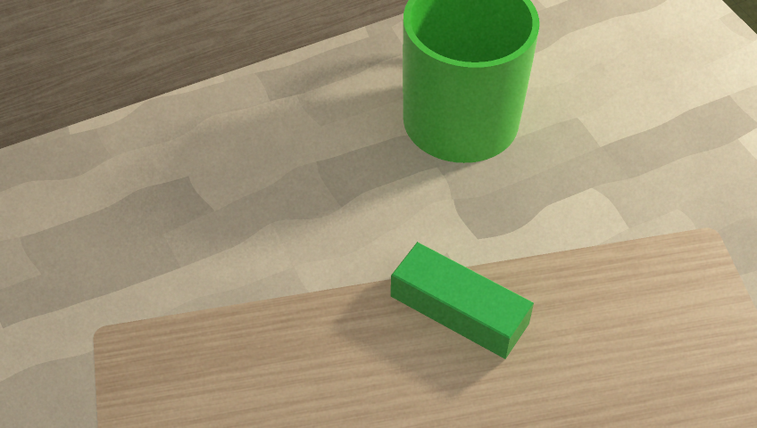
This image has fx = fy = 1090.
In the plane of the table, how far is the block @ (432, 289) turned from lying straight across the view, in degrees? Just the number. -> 33
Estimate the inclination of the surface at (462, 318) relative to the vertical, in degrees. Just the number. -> 1
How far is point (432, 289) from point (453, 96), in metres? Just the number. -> 0.135
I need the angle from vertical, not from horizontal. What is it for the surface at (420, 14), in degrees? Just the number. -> 1
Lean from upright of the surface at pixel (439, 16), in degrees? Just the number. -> 1
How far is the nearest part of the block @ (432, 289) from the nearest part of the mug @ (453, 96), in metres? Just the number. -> 0.094
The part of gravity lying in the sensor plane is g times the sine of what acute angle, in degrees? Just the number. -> 38
